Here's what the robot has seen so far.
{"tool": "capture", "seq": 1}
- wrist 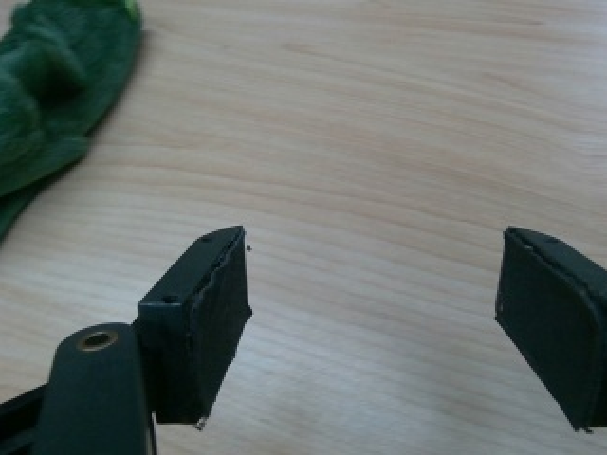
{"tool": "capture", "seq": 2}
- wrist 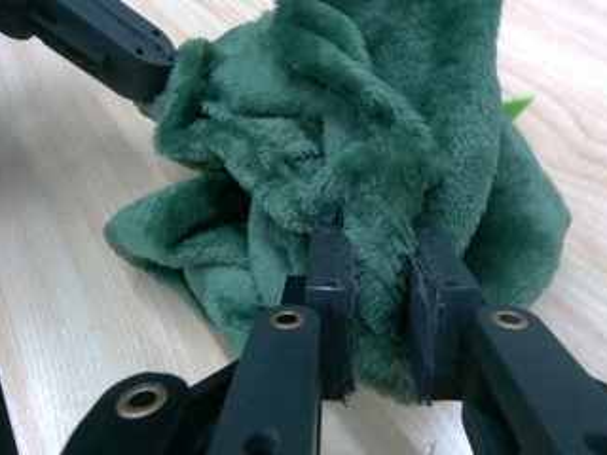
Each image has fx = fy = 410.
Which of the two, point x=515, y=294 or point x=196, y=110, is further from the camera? point x=196, y=110
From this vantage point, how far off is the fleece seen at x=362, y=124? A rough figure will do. 4 inches
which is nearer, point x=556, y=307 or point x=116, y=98 point x=556, y=307
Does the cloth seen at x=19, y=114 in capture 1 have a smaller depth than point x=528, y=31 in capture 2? yes
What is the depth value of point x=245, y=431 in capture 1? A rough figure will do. 5 inches
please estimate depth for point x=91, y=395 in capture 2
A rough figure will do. 6 inches
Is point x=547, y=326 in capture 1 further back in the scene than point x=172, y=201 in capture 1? no
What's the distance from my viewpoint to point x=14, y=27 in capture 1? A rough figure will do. 9 inches
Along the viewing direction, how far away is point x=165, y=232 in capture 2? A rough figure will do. 5 inches
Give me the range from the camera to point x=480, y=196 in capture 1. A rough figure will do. 7 inches
